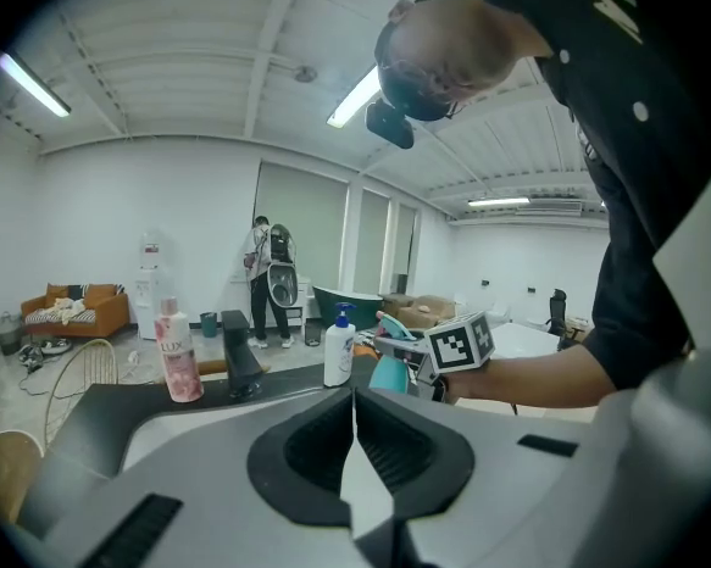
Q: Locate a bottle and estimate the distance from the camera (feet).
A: 389,372, 1.1 feet
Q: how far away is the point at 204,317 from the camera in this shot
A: approximately 6.0 feet
